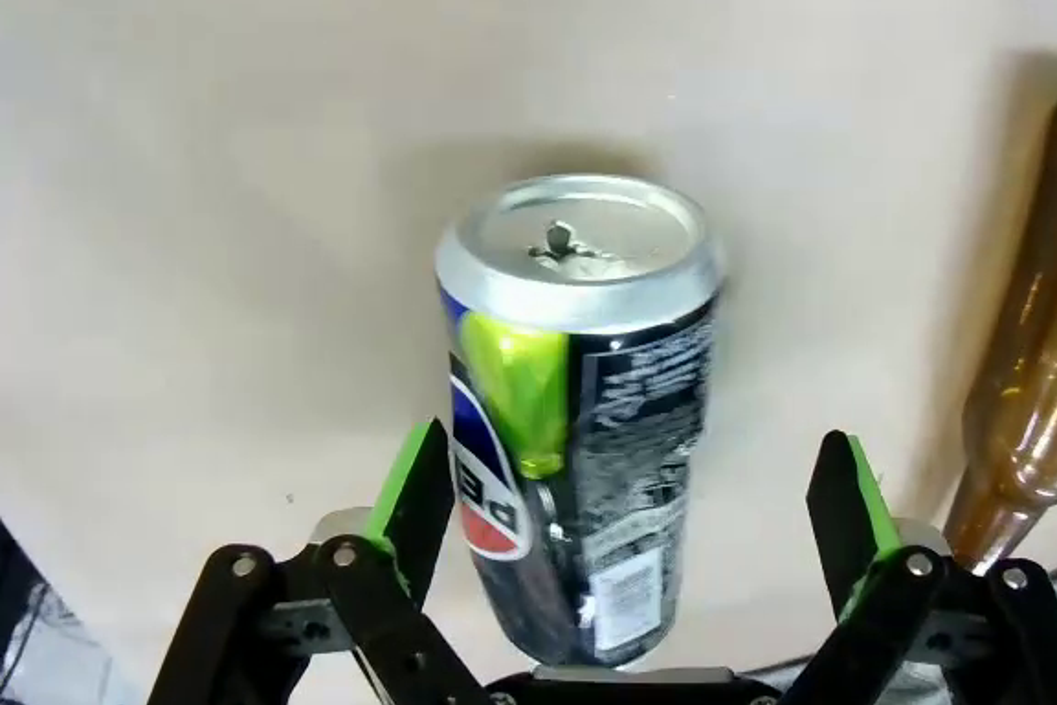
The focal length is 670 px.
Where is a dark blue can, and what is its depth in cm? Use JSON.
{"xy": [588, 388], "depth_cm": 10.7}
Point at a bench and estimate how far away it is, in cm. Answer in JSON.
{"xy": [222, 166], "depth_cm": 12.4}
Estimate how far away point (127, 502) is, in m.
0.167
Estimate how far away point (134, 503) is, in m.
0.168
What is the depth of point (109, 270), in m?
0.130
